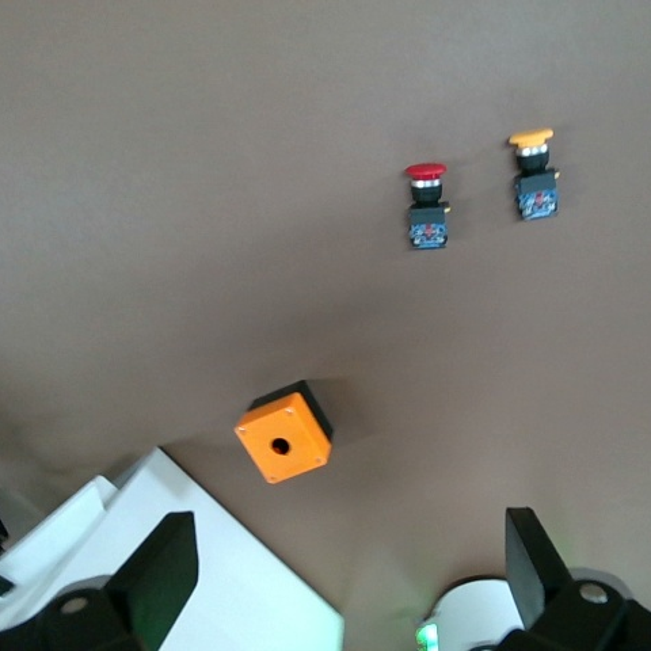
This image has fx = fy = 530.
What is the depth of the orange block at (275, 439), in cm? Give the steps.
Actual size ≈ 8.9 cm
Endpoints: (248, 453), (322, 416)
Size in pixels = √((322 − 248)² + (453 − 416)²) = 83 px
Distance = focal length × actual size / size in pixels = 530 × 8.9 / 83 = 56.8 cm
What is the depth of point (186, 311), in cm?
57.8
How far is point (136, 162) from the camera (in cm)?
52.4
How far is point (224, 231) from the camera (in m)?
0.54
